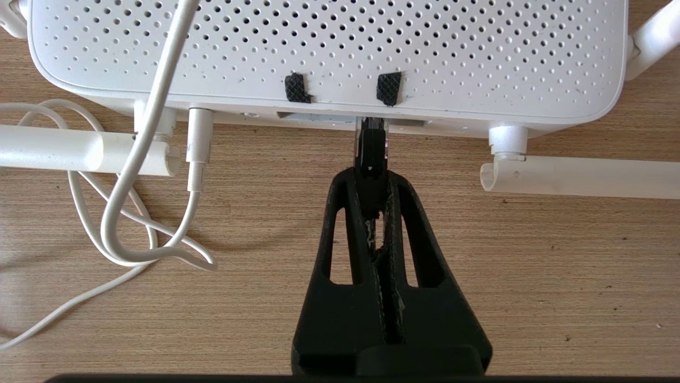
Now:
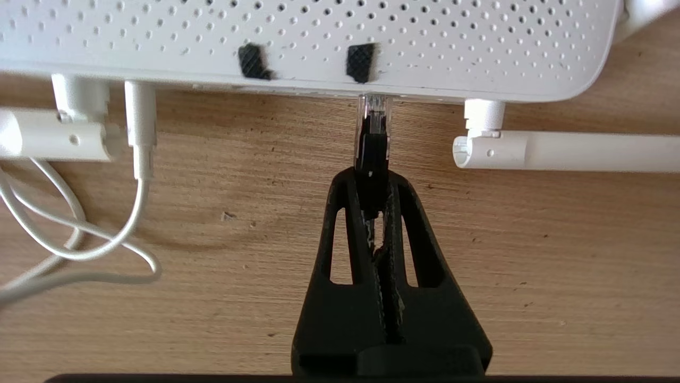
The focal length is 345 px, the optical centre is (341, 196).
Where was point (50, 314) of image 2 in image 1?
[193, 336]
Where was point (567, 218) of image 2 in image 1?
[644, 219]
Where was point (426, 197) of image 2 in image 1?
[502, 211]
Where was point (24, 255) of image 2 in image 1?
[175, 286]
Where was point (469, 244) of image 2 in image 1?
[549, 251]
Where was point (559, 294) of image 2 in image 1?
[649, 296]
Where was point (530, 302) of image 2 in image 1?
[620, 306]
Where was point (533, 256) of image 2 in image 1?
[614, 259]
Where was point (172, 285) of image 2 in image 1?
[289, 306]
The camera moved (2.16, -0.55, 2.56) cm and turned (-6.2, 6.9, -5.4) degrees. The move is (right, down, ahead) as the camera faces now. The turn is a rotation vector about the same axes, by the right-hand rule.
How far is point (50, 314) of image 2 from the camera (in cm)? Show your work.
Match in image 1: (193, 336)
Lens distortion: small
With the camera's turn undone = (193, 336) rotated by (6.2, -6.9, 5.4) degrees = (136, 285)
Shift in x = 136 - 50 = 86 px
Pixels from centre = 136 - 341 = -205 px
Depth = (focal length * move right - pixels from centre * move ahead) / shift = (345 * 2.16 - (-205) * 2.56) / 86 = (745.2 - (-524.8)) / 86 = 1270 / 86 = 14.8 cm
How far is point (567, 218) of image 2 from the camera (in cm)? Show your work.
Match in image 1: (644, 219)
Lens distortion: small
With the camera's turn undone = (644, 219) rotated by (6.2, -6.9, 5.4) degrees = (574, 205)
Shift in y = 205 - 218 = -13 px
Pixels from centre = 205 - 196 = 9 px
Depth = (focal length * move down - pixels from centre * move ahead) / shift = (345 * (-0.55) - 9 * 2.56) / (-13) = (-189.75 - 23.04) / (-13) = -212.79 / (-13) = 16.4 cm
